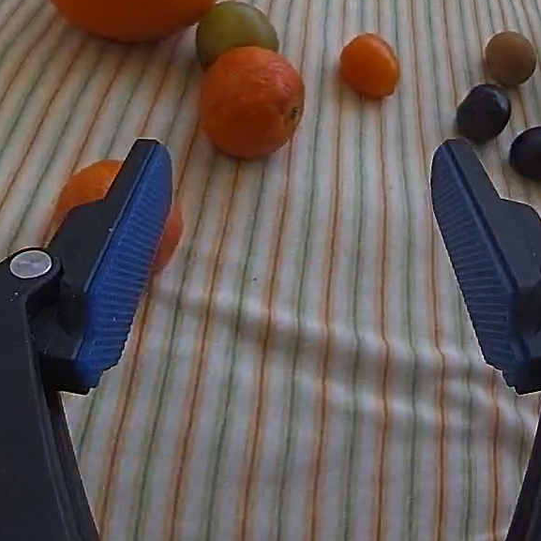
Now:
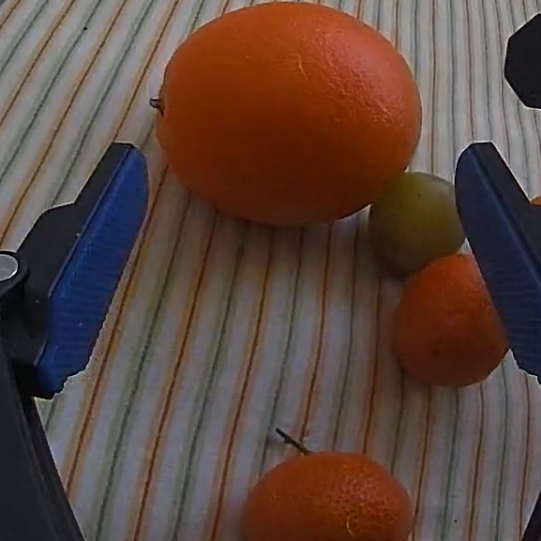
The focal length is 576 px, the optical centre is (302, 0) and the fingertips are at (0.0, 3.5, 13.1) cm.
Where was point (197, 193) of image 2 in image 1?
[71, 24]
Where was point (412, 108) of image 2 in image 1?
out of view
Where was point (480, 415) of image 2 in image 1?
[285, 192]
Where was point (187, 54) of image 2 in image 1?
out of view
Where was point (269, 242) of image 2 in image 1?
[124, 53]
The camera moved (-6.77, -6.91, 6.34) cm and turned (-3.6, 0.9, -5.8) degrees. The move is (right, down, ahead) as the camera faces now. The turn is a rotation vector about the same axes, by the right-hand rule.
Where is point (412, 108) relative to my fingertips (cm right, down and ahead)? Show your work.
Same point in image 1: out of view, so can't triangulate
Estimated depth ≈ 16.1 cm
Right of the camera = (x - centre x) × depth / focal length = (412 - 302) × 16.1 / 576 = 3.1 cm
Down from the camera = (y - centre y) × depth / focal length = (108 - 0) × 16.1 / 576 = 3.0 cm
From the fingertips = (right, down, depth) - fingertips = (3.1, 3.0, 16.1) - (0.0, 3.5, 13.1) = (3.1, -0.5, 3.0) cm
Would closing now pinch that exact spot? no
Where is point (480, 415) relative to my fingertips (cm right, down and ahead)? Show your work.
Same point in image 1: (285, 192)
Lens distortion: too large to triangulate
Estimated depth ≈ 13.1 cm
Right of the camera ≈ 5.2 cm
Down from the camera ≈ 12.2 cm
From the fingertips = (right, down, depth) - fingertips = (5.2, 12.2, 13.1) - (0.0, 3.5, 13.1) = (5.2, 8.7, 0.0) cm
Would closing now pinch that exact spot? no
